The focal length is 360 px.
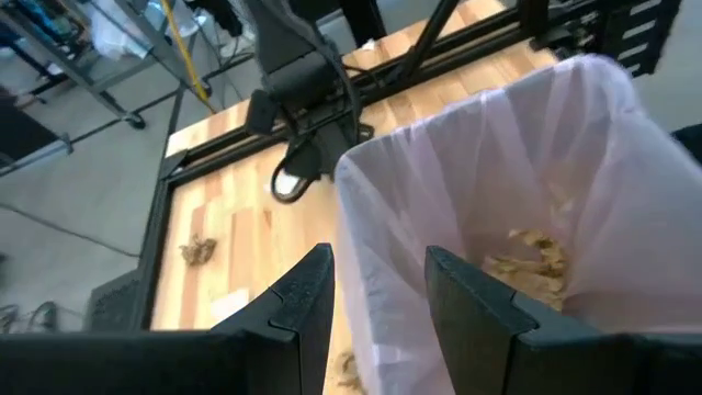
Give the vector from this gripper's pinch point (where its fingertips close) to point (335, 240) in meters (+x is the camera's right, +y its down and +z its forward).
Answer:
(-0.037, 0.038, 0.406)

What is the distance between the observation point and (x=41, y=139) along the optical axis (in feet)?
9.685

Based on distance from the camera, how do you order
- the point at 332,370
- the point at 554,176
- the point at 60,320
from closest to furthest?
the point at 554,176 → the point at 332,370 → the point at 60,320

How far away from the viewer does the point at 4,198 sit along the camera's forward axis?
9.609 ft

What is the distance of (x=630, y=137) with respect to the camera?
20.7 centimetres

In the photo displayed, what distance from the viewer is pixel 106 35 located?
234.1cm

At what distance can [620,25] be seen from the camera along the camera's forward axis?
1.899 feet

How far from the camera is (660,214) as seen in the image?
200 millimetres

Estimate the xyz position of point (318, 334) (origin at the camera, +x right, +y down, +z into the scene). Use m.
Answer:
(-0.008, 0.029, 0.077)

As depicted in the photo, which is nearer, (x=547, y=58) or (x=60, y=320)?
(x=547, y=58)

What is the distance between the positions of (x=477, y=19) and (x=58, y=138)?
362.1 centimetres

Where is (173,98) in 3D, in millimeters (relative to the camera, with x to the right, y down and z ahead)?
(-1434, -822, 2812)

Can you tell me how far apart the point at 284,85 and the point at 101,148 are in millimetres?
3133

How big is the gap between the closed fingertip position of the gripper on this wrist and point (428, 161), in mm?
176

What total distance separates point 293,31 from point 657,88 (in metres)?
1.528

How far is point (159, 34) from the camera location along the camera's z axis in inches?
88.88

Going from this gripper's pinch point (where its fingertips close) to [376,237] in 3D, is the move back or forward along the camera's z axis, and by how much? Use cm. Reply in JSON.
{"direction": "forward", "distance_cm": 14.6}

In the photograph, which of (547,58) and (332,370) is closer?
(332,370)

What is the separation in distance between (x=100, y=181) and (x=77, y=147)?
29.53 inches

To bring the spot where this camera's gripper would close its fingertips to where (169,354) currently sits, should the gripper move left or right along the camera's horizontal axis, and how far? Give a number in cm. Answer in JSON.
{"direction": "left", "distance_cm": 2.8}

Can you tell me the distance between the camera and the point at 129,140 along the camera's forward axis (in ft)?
8.818

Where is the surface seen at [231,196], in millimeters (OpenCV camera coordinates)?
(-223, -8, 649)

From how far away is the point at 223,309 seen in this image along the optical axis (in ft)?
1.647

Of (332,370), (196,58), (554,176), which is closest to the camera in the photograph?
(554,176)

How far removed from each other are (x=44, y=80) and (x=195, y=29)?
6.472 feet

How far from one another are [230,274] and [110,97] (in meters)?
2.717

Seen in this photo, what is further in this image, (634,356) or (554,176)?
(554,176)
